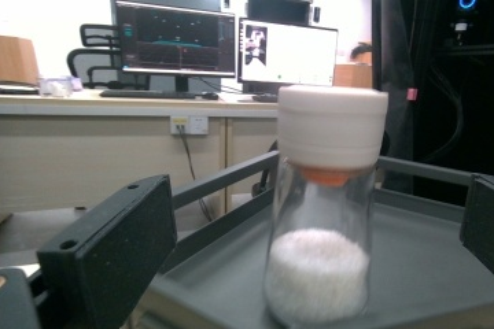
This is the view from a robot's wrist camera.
What's the range from the camera to the white lid seen at (331, 117)?
(A) 0.076 m
(B) 0.150 m
(C) 0.296 m
=> (B) 0.150 m
Would a ruler show the white lid seen at (331, 117) as wider than 0.1 m?
(A) Yes
(B) No
=> (B) No
real length of the white lid seen at (331, 117)?
(A) 0.027 m
(B) 0.058 m
=> (B) 0.058 m
Between the monitor seen at (177, 40) and the white lid seen at (331, 117), what's the distance?
(A) 1.785 m
(B) 2.707 m
(C) 1.177 m
=> (A) 1.785 m
